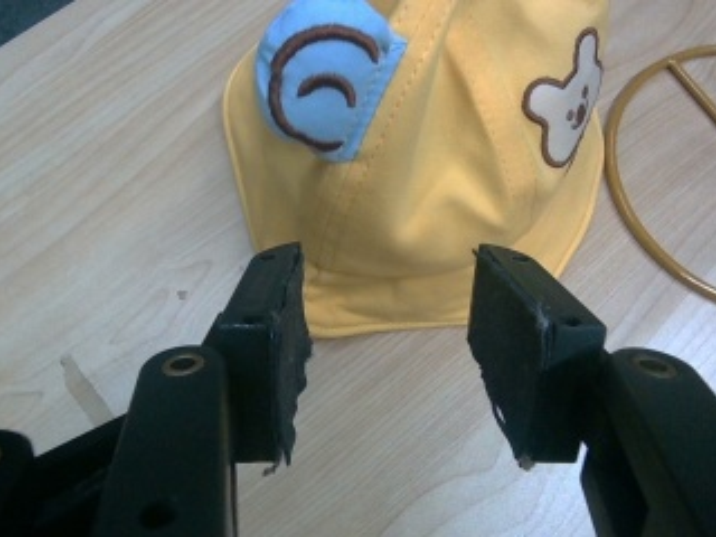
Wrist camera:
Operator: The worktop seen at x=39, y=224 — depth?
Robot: approx. 10.0in
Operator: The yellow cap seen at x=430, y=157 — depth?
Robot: approx. 6.7in
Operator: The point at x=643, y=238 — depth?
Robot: approx. 9.6in
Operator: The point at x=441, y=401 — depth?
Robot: approx. 8.9in
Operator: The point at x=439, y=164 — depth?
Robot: approx. 6.8in
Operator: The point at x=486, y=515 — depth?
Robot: approx. 8.3in
